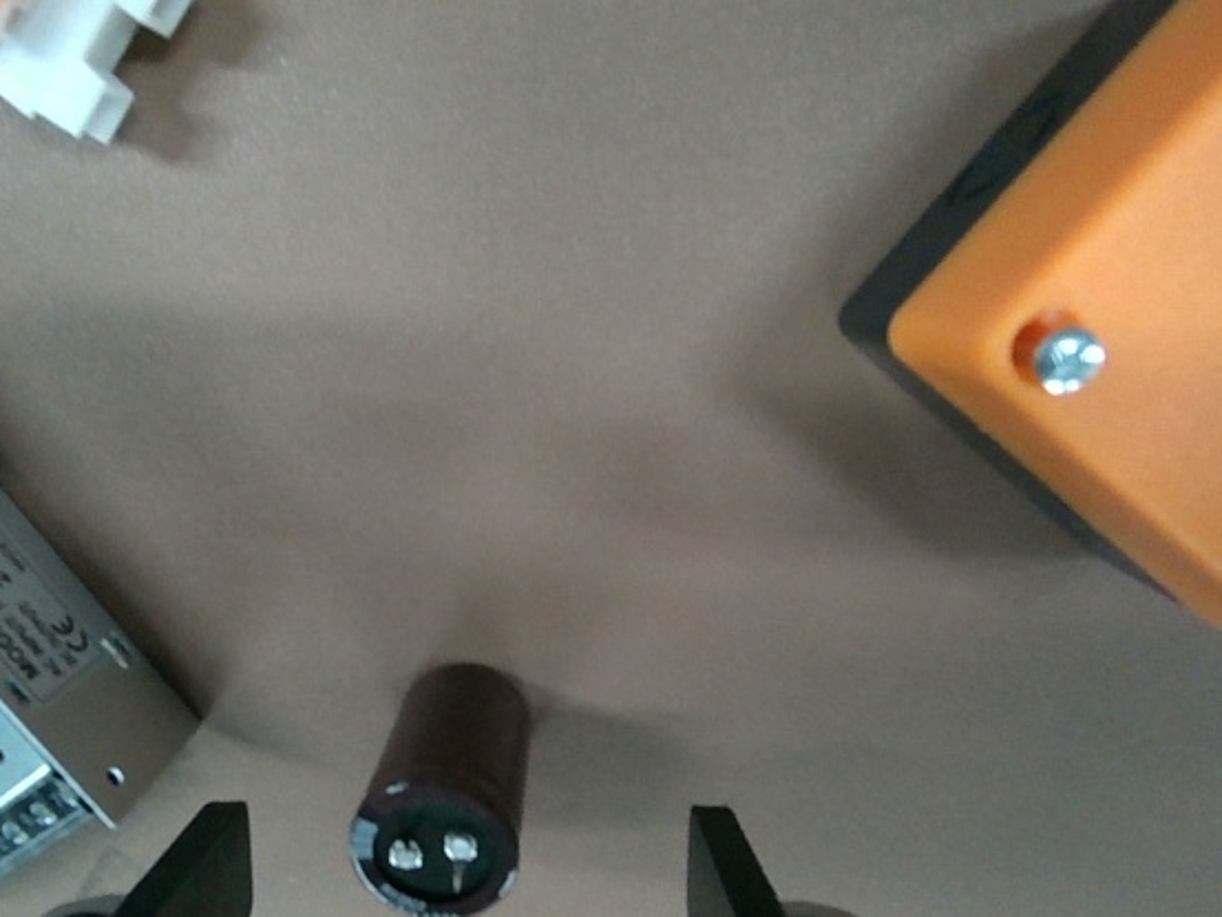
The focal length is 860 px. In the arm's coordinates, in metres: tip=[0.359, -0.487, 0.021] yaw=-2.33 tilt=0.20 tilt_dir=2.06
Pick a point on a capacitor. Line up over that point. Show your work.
Capacitor: pixel (434, 840)
Going straight down, the gripper lands at: (468, 863)
Offset right in the image ~ -0.005 m
Offset up in the image ~ 0.015 m
Image right, in the arm's axes = (cos(yaw), sin(yaw)) = (cos(-2.33), sin(-2.33)) = (-0.688, -0.725)
Image up, in the arm's axes = (-sin(yaw), cos(yaw)) = (0.725, -0.688)
Move = offset right * image right + offset up * image up = -0.005 * (-0.688, -0.725) + 0.015 * (0.725, -0.688) = (0.014, -0.007) m
Target = tip + move = (0.359, -0.487) + (0.014, -0.007) = (0.373, -0.494) m
Length of the move = sqrt(0.014**2 + (-0.007)**2) = 0.016 m
Lined up to begin with (within 0.02 m)? 0.016 < 0.02, so yes
